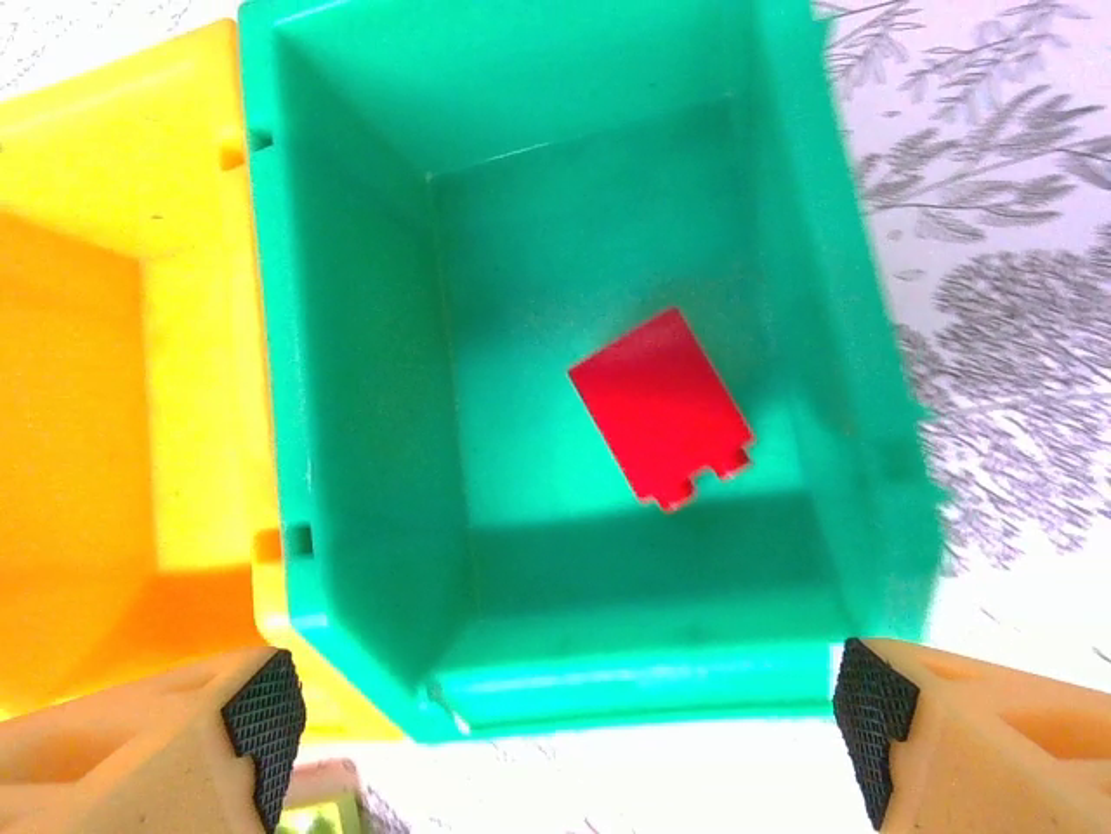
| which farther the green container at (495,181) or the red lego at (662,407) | the green container |
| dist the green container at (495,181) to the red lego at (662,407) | 10.0 cm |
